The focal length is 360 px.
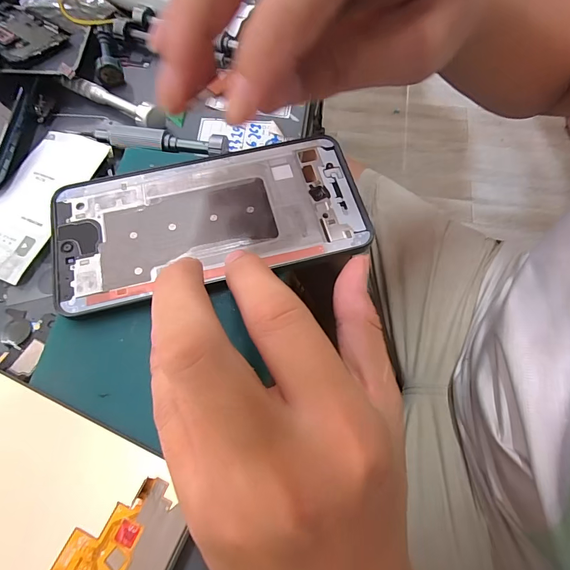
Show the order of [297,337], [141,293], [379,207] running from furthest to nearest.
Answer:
[379,207]
[141,293]
[297,337]

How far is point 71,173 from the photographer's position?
220mm

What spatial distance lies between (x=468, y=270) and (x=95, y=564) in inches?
17.23

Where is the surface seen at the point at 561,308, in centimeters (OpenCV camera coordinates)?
(21.4, 1.8, 27.8)

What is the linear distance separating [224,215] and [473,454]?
0.32 m

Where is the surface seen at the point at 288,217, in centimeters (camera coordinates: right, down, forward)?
(0.2, -3.6, 19.1)

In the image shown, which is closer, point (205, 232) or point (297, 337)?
point (297, 337)

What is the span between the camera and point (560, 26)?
0.25 meters

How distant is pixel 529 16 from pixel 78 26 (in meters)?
0.30

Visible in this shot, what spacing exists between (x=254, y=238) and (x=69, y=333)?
0.331 feet

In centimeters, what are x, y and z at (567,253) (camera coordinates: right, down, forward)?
(21.5, -2.4, 27.4)

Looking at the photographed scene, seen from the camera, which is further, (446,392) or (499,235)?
(499,235)

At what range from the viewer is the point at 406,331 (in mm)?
435

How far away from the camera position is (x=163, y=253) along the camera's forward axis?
0.18 metres

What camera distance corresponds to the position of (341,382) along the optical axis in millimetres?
118

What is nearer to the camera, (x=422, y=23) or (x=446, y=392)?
(x=422, y=23)

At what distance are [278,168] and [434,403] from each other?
0.31 m

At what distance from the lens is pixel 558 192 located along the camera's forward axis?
107.5cm

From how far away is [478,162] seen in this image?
1117mm

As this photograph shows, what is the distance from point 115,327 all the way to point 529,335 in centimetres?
30.4

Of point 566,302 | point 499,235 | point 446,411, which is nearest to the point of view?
point 566,302

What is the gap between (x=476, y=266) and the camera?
0.44m

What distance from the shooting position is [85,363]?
16.8 centimetres
